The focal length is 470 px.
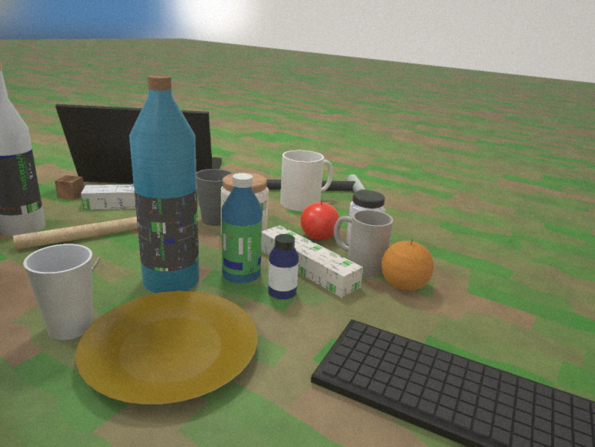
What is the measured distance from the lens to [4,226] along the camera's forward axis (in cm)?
84.3

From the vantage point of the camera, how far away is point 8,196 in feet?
2.682

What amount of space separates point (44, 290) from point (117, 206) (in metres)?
0.448

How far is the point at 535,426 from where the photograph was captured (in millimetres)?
490

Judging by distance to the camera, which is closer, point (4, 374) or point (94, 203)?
point (4, 374)

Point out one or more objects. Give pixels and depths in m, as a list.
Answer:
- cup (62, 288): 0.559 m
- bottle (165, 191): 0.639 m
- mug (367, 239): 0.762 m

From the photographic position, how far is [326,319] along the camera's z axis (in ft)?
2.196

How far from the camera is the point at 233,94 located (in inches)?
95.29

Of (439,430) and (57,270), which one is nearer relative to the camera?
(439,430)

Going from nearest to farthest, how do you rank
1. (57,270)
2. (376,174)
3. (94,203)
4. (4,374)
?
(4,374)
(57,270)
(94,203)
(376,174)

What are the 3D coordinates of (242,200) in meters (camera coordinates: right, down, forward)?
(-0.083, -0.035, 0.700)

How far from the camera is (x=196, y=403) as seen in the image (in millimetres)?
514

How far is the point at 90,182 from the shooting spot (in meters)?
1.122

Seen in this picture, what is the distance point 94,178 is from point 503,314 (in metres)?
0.930

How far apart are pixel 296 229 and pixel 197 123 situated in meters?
0.323

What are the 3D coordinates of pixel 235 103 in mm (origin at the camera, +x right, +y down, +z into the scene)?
(-292, -565, 2191)

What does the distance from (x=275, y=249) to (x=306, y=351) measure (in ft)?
0.522

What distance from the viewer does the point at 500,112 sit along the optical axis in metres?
2.381
